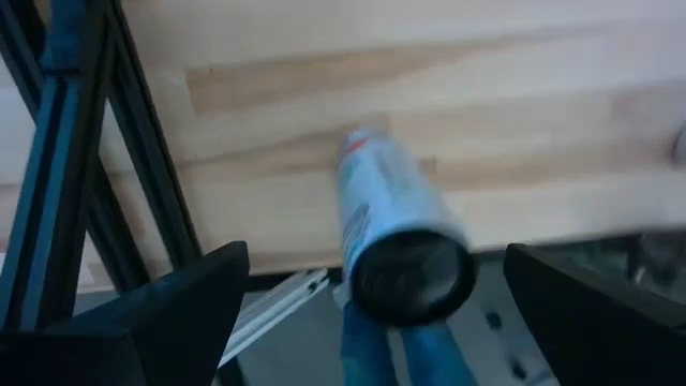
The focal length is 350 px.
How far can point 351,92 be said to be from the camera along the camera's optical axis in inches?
10.63

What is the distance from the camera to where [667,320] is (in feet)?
0.200

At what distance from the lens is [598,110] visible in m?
0.283

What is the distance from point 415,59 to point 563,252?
0.803ft

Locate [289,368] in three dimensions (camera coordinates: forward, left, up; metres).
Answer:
(0.409, 0.066, -0.203)

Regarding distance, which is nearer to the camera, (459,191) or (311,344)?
(459,191)

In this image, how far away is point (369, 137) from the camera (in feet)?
0.846

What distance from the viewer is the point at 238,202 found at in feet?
1.013

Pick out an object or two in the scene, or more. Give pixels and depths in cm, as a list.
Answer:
- slim can (397, 236): 15.0 cm

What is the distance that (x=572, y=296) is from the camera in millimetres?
79

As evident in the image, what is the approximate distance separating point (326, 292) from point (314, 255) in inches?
1.86

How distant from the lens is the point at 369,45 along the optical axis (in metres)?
0.255

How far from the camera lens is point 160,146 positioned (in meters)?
0.278

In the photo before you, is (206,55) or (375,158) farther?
(206,55)

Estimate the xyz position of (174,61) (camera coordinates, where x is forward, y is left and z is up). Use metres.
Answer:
(0.255, 0.127, 0.100)

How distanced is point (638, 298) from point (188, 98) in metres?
0.285

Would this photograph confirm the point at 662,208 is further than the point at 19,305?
Yes

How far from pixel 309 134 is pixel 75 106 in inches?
5.99
